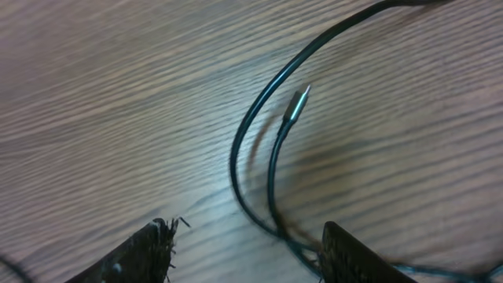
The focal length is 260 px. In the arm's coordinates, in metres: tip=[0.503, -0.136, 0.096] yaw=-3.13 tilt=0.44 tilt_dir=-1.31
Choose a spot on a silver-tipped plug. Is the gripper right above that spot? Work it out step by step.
Silver-tipped plug: pixel (299, 99)
Spot straight below the gripper: (264, 186)
Offset right in the image ≈ 0.026 m
Offset up in the image ≈ 0.066 m
Image right, in the arm's axes = (cos(yaw), sin(yaw)) = (cos(-3.13), sin(-3.13)) = (-1.000, -0.012)
Image up, in the arm's axes = (-sin(yaw), cos(yaw)) = (0.012, -1.000)
Move = offset right × image right + offset up × image up = 0.026 × (-1.000, -0.012) + 0.066 × (0.012, -1.000) = (-0.025, -0.066) m
Goal = tip + move = (0.503, -0.136) + (-0.025, -0.066) = (0.478, -0.202) m
Distance to move = √((-0.025)² + (-0.066)²) = 0.071 m
Lined up (within 0.02 m)? 0.071 ≥ 0.02, so no
